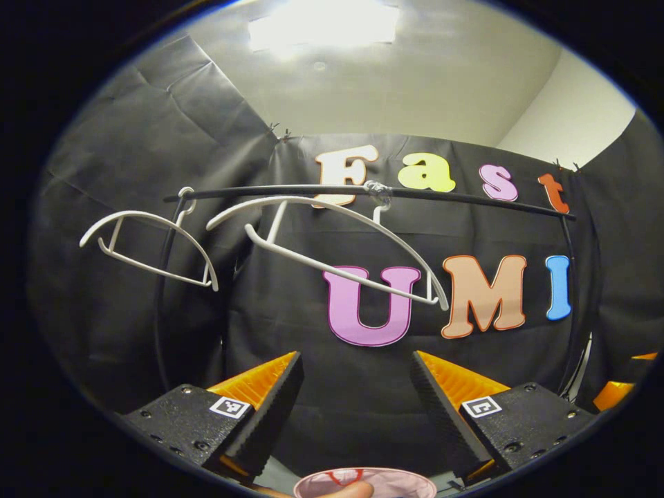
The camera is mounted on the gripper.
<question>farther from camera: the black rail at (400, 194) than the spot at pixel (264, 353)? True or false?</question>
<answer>False.</answer>
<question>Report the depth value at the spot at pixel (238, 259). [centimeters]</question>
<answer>The z-distance from the camera to the spot at pixel (238, 259) is 71.7 centimeters.</answer>
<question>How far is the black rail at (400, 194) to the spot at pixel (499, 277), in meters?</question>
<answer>The straight-line distance between the black rail at (400, 194) and the spot at pixel (499, 277) is 0.526 meters.</answer>
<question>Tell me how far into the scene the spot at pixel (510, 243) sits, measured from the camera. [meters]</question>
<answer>The spot at pixel (510, 243) is at a depth of 0.585 meters.</answer>
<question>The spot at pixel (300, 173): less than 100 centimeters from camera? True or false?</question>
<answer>True.</answer>
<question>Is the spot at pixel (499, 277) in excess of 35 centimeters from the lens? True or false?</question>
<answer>True.</answer>
